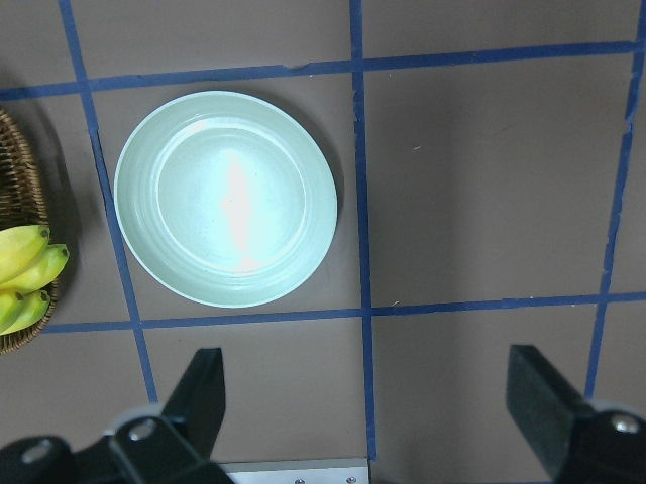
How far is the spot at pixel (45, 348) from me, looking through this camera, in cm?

About 50.0 centimetres.

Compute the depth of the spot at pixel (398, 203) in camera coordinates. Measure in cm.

44.3 centimetres.

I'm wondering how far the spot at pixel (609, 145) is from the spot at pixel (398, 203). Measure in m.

~0.195 metres

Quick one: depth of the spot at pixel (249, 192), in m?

Close to 0.433 metres.

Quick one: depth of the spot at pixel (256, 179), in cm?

42.8 centimetres from the camera.

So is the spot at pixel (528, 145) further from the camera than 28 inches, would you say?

no

